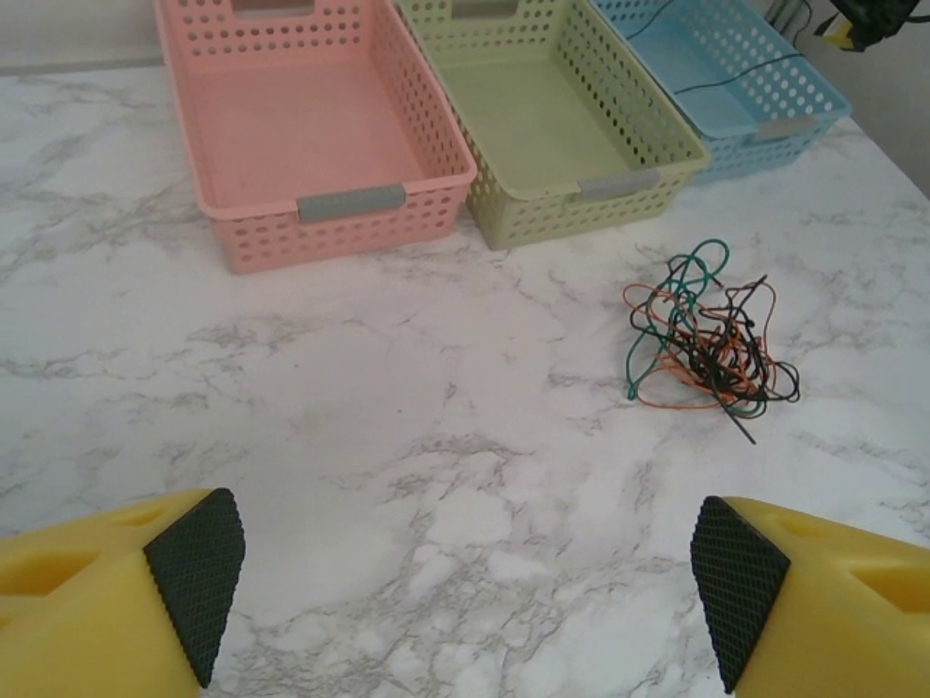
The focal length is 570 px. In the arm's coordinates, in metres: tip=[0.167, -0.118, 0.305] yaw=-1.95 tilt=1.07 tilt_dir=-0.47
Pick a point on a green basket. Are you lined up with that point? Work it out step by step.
Green basket: at (545, 218)
Spot straight below the gripper: (384, 645)
Gap right in the image ≈ 0.107 m
Gap up in the image ≈ 0.331 m
Image right, in the arm's axes = (cos(yaw), sin(yaw)) = (cos(-1.95), sin(-1.95)) = (-0.370, -0.929)
Image up, in the arm's axes = (-sin(yaw), cos(yaw)) = (0.929, -0.370)
Move = gap right · image right + gap up · image up = 0.107 · (-0.370, -0.929) + 0.331 · (0.929, -0.370) = (0.268, -0.222) m
New position = tip + move = (0.167, -0.118) + (0.268, -0.222) = (0.435, -0.340) m
Distance to move = √(0.268² + (-0.222)²) = 0.348 m
Lined up (within 0.02 m)? 0.348 ≥ 0.02, so no
